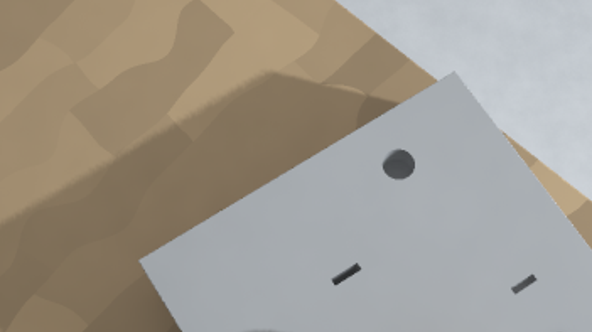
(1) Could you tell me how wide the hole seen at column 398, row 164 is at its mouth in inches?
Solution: 0.8
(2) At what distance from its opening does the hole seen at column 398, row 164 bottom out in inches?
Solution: 0.6
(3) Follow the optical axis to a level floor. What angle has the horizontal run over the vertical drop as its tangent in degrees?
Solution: 22
